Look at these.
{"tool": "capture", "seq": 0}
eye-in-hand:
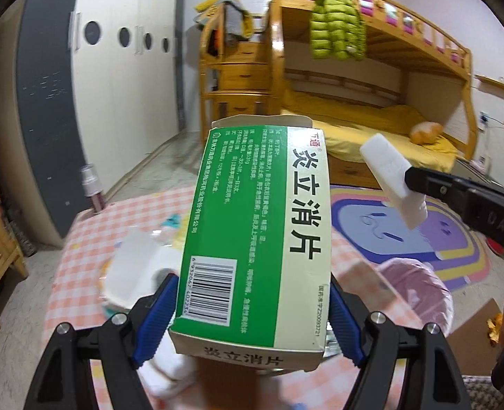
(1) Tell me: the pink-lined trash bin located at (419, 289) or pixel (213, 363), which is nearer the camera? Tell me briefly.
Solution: Pixel (213, 363), I think.
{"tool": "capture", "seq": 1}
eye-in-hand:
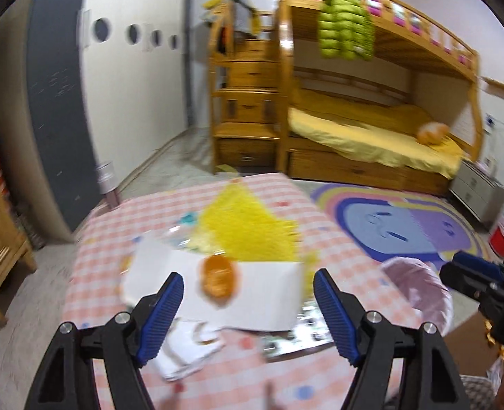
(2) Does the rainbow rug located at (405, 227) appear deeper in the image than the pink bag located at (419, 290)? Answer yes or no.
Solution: Yes
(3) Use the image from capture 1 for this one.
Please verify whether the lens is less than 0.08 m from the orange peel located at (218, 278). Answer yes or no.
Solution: No
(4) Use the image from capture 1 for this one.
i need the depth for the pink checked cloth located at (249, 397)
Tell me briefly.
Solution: Roughly 0.131 m from the viewpoint.
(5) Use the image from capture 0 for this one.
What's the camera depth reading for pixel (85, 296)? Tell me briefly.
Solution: Approximately 0.189 m.
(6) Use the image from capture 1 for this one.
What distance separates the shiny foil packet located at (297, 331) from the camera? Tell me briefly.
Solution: It's about 0.179 m away.
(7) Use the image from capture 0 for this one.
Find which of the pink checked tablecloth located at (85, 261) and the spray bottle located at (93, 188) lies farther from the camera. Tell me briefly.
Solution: Looks like the spray bottle.
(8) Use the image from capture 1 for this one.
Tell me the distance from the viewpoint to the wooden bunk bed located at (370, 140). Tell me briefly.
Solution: Around 1.224 m.
